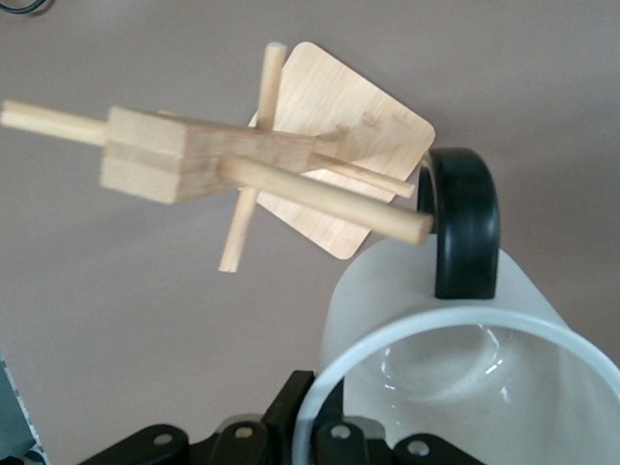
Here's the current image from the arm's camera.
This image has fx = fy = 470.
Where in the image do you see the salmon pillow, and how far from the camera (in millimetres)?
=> no salmon pillow visible
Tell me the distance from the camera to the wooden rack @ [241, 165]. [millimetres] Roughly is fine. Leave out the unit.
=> 176
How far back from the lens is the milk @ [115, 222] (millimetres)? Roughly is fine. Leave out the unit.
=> milk not visible
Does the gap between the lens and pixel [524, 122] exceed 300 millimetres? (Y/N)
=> Y
